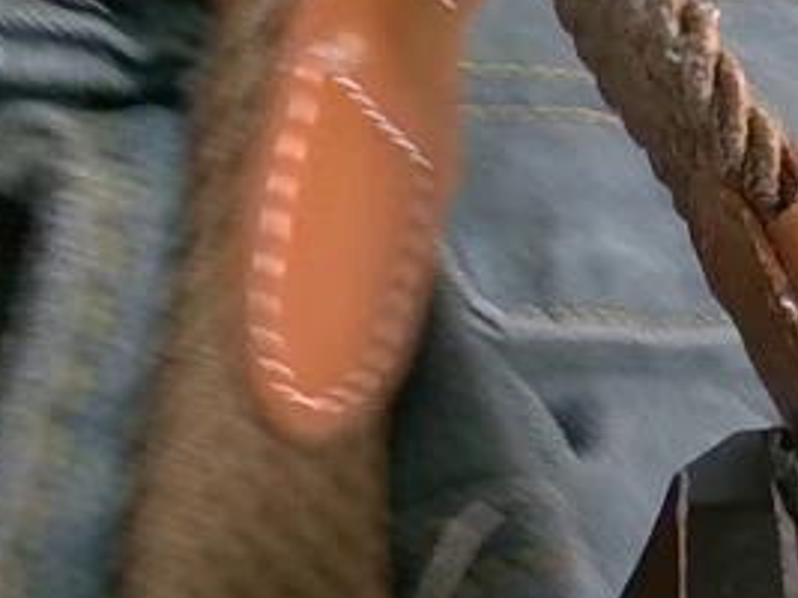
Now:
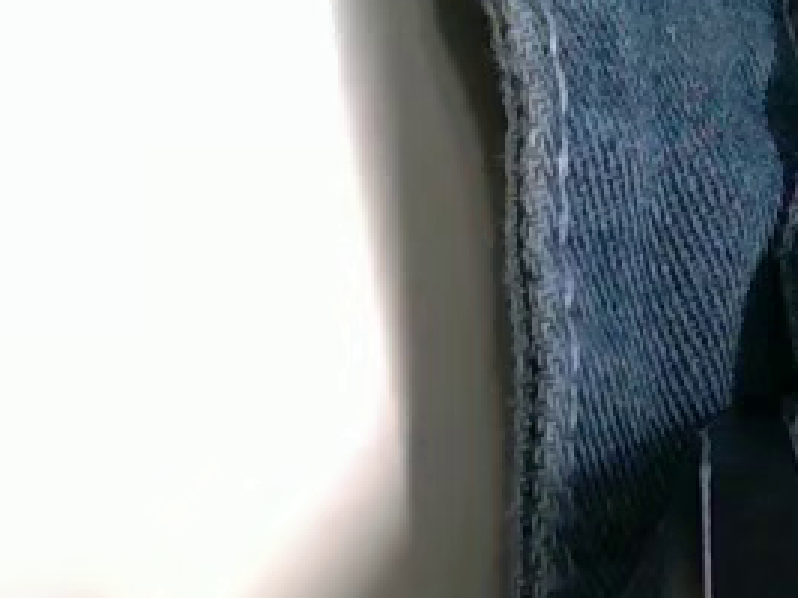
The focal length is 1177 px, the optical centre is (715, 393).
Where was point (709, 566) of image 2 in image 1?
on the gripper
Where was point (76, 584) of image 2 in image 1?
out of view
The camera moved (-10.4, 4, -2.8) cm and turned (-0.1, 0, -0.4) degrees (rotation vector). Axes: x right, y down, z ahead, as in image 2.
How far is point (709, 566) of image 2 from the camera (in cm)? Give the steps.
Same point in image 1: it moves with the camera, so can't triangulate
Depth ≈ 6.6 cm
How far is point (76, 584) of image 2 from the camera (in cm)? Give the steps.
Same point in image 1: out of view, so can't triangulate
Depth ≈ 7.9 cm
